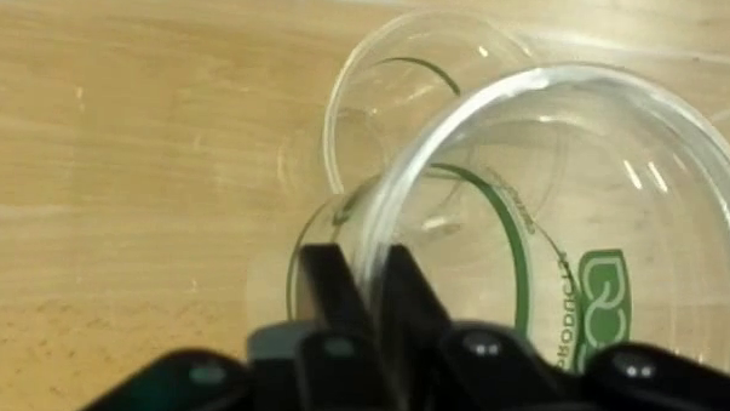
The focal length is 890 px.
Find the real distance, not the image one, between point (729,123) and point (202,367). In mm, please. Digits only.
436
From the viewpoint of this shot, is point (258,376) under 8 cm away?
Nope.
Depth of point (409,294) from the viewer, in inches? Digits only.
5.9
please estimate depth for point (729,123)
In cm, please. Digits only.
49.6
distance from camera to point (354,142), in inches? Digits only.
16.8
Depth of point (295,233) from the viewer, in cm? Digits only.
41.6
